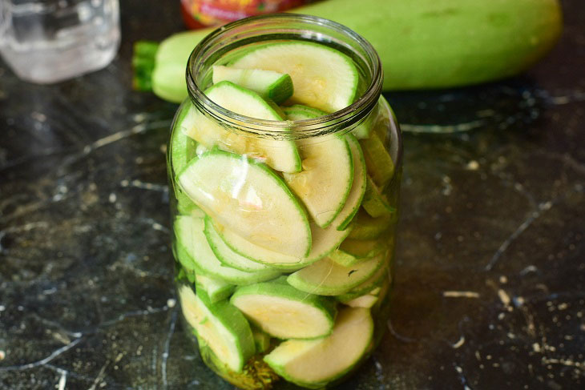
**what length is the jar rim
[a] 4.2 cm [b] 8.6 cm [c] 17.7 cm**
[b] 8.6 cm

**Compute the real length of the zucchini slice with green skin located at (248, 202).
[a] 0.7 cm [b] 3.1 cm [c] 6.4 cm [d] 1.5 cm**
[c] 6.4 cm

